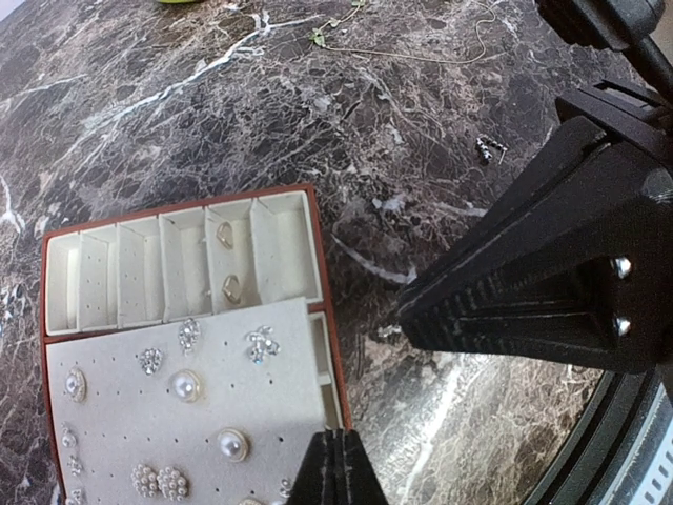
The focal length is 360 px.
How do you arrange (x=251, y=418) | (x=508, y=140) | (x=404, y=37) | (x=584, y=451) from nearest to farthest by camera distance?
(x=251, y=418)
(x=584, y=451)
(x=508, y=140)
(x=404, y=37)

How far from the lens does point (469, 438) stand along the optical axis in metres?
0.16

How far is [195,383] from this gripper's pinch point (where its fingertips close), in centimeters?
5.1

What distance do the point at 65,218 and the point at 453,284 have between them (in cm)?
22.4

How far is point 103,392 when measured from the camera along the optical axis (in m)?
0.12

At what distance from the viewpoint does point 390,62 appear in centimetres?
22.7

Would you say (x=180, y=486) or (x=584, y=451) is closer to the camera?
(x=180, y=486)

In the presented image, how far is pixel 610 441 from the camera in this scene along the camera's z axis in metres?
0.16

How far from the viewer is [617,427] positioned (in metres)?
0.16

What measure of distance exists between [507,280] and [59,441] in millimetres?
195

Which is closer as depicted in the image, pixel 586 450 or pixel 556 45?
pixel 586 450

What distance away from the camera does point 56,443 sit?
124 mm

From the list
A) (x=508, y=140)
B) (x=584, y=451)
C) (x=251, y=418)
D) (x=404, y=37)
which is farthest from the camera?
(x=404, y=37)

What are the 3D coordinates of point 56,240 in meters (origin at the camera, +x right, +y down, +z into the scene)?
(-0.149, -0.007, 0.160)

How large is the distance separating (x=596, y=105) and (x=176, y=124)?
221mm

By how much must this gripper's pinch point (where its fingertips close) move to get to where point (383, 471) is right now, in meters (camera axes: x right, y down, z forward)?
(0.025, 0.053, 0.062)

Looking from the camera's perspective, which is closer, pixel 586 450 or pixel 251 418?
pixel 251 418

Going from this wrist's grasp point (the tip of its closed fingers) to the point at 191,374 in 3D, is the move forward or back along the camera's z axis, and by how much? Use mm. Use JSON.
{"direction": "forward", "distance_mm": 19}

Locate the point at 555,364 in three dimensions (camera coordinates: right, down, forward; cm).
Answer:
(13.0, 6.3, 17.1)

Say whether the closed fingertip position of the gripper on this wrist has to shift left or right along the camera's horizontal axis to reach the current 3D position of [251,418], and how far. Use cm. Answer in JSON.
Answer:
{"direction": "left", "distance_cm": 2.6}

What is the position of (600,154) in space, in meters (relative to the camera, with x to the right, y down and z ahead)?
(0.064, -0.023, 0.066)

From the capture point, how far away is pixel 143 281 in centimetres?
16.5

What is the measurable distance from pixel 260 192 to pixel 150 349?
0.09 meters

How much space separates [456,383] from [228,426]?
0.383 ft

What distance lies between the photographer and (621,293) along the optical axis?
2.55 inches

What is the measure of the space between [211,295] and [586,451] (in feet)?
0.75

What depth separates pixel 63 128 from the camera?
0.680 ft
